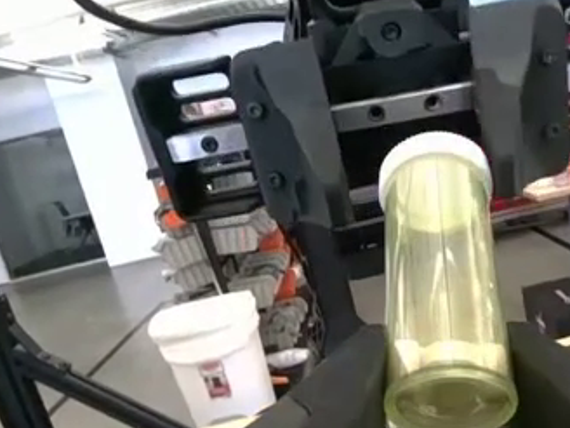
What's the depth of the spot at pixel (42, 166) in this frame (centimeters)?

545.3 centimeters

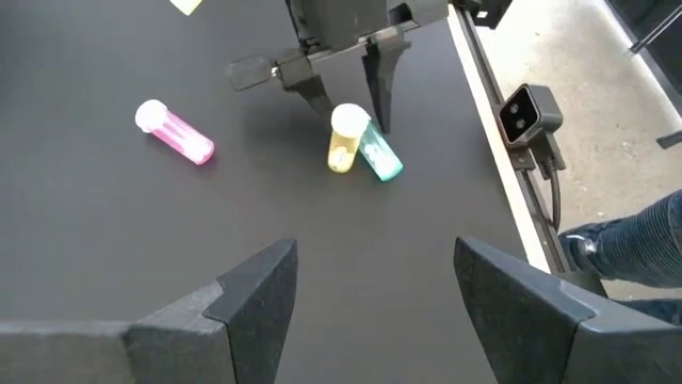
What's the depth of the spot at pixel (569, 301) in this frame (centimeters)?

6.4 centimeters

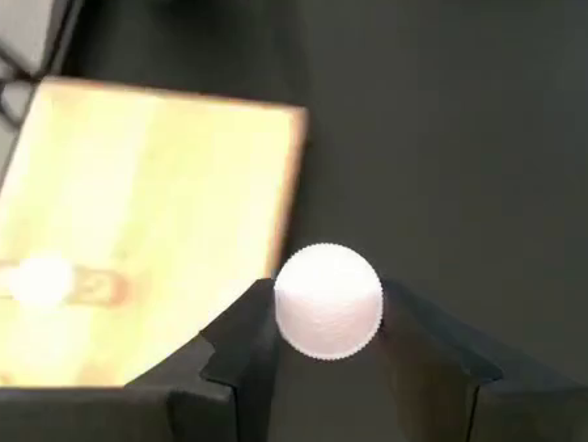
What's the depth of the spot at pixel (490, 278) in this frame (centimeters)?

28.8 centimeters

